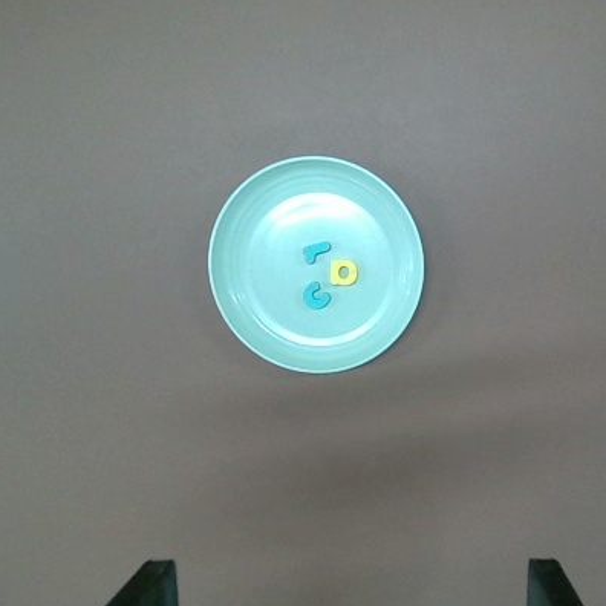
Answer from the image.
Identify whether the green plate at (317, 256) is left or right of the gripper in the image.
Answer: left
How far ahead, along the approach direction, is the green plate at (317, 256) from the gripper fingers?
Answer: 0.406 meters
